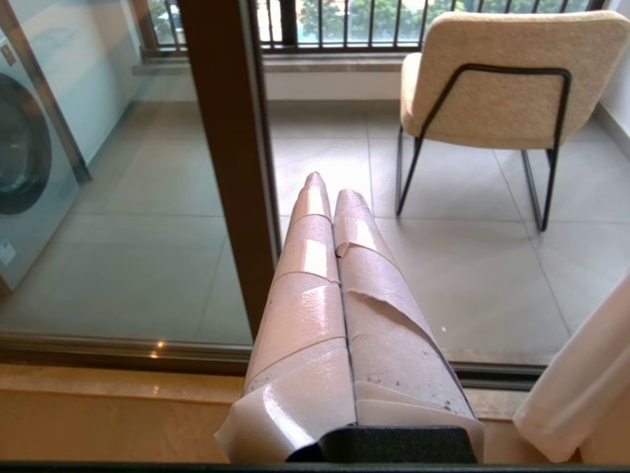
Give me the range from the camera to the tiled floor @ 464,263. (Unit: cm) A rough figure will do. 163 centimetres
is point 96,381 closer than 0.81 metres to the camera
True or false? false
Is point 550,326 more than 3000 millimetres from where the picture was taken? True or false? false
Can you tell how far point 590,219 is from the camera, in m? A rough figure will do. 1.79 metres
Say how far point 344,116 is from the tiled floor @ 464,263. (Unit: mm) 1140 millimetres
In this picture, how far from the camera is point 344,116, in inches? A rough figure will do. 93 inches
